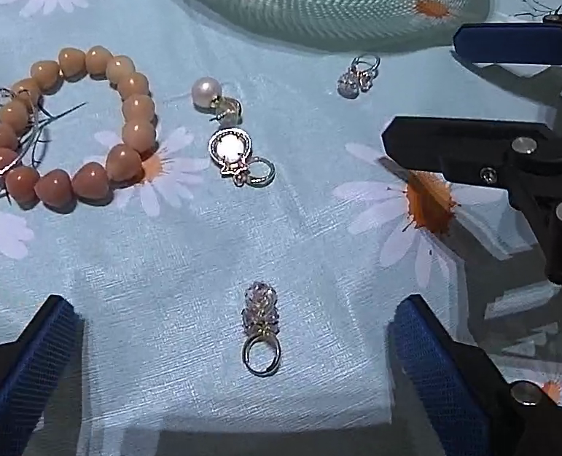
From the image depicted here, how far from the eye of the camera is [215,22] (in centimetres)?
18.9

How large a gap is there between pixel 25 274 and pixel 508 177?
14.2 centimetres

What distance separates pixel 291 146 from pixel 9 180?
9.9cm

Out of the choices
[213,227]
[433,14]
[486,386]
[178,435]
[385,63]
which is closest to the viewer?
[486,386]

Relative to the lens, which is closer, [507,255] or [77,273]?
[77,273]

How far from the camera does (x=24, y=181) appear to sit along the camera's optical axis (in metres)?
0.13

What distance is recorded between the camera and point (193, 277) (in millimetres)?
135

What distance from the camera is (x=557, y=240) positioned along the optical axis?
0.09 meters

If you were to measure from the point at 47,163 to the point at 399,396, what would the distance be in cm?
14.1

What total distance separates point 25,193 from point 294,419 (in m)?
0.11

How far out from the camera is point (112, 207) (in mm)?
139

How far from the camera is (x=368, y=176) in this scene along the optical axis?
15.7 cm

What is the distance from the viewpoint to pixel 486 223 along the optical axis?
0.516 feet

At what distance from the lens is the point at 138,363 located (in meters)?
0.12

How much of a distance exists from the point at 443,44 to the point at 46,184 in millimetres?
188

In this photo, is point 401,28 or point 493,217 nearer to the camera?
point 493,217

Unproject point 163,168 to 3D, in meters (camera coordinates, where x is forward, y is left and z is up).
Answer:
(0.149, 0.040, 0.020)

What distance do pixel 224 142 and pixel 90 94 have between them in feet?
0.19

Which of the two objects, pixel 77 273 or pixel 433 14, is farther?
pixel 433 14

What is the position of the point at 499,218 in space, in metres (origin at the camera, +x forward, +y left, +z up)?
(0.159, -0.085, 0.002)

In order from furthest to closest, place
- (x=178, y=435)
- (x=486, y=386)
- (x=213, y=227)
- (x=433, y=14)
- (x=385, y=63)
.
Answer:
(x=433, y=14)
(x=385, y=63)
(x=213, y=227)
(x=178, y=435)
(x=486, y=386)

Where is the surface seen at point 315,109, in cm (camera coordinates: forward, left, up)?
(16.9, -1.4, 4.5)

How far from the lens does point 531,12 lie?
22.8 centimetres
